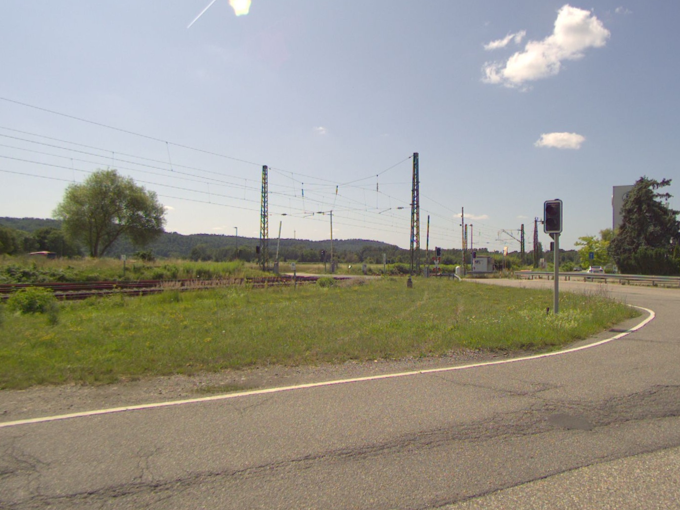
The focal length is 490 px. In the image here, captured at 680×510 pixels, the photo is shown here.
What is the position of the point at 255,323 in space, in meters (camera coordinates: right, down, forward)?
(-1.78, 1.39, 10.32)

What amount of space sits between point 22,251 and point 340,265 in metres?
36.3

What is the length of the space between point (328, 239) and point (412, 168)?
20.1m

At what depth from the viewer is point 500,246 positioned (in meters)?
53.1

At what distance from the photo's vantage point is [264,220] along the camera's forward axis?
52153 mm

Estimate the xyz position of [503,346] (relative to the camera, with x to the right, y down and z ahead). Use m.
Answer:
(2.92, 1.56, 8.58)

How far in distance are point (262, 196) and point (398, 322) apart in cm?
4319

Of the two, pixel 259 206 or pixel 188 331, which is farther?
pixel 259 206

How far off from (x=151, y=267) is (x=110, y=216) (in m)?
34.7

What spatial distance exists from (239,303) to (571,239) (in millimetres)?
67577

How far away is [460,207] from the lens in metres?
52.1

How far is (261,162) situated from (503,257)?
32.3 m

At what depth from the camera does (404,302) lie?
666 inches

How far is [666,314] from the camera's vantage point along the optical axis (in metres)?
12.8

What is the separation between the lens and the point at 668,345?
27.1 ft

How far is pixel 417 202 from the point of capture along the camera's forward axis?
143 feet

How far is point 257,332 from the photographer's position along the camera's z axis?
369 inches

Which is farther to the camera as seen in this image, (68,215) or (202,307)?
(68,215)

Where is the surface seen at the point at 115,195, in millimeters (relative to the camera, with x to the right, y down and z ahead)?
(-28263, -7167, 61935)

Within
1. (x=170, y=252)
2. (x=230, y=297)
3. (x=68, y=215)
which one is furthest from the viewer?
(x=68, y=215)

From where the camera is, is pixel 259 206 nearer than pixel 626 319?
No

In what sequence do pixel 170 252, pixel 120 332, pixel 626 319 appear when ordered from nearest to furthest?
pixel 120 332, pixel 626 319, pixel 170 252

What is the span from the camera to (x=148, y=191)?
68387 millimetres
